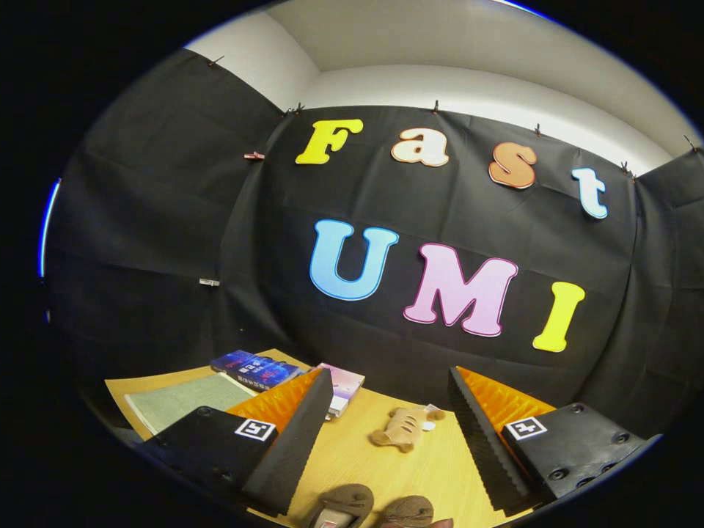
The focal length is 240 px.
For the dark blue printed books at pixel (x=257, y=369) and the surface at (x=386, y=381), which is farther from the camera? the surface at (x=386, y=381)
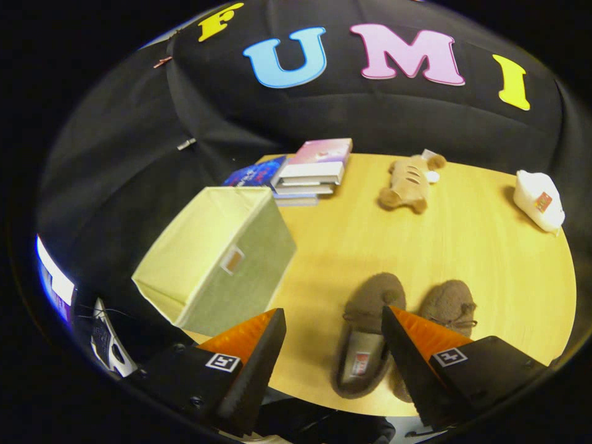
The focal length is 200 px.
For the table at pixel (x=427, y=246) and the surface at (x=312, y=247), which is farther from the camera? the surface at (x=312, y=247)
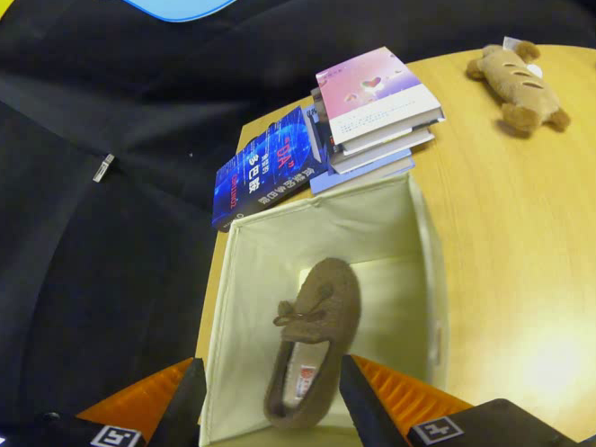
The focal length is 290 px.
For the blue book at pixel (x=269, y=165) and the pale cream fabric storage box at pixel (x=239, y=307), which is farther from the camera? the blue book
